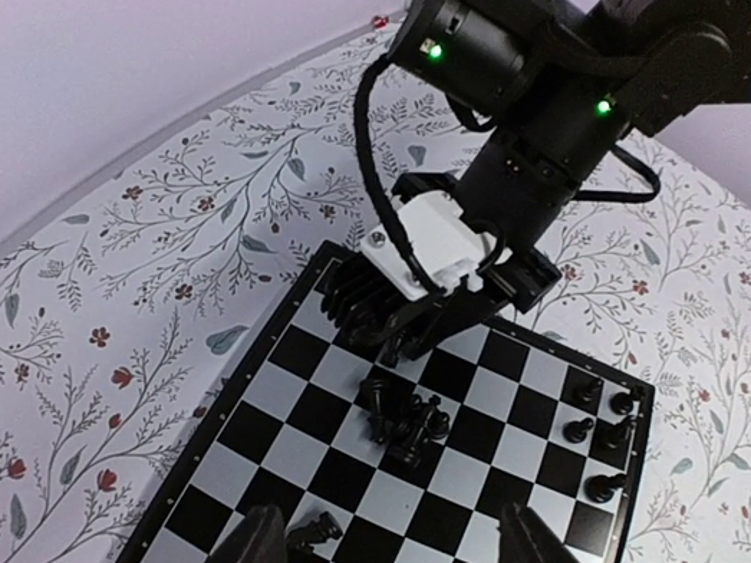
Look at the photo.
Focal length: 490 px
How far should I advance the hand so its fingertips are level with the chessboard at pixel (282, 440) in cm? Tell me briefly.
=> About 15.1 cm.
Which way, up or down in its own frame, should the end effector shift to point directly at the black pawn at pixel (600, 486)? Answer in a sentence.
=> In the gripper frame, the vertical direction toward the black pawn at pixel (600, 486) is down.
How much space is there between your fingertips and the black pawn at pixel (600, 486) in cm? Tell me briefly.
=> Around 24.2 cm to the black pawn at pixel (600, 486).
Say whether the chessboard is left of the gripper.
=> Yes
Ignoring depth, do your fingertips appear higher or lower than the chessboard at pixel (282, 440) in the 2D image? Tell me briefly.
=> The fingertips are lower in the 2D image.
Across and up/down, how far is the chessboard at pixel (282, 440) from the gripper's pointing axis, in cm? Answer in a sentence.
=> In the gripper's frame, pointing the fingers straight at the chessboard at pixel (282, 440) calls for a shift of 6.7 cm to the left and 12.1 cm down.
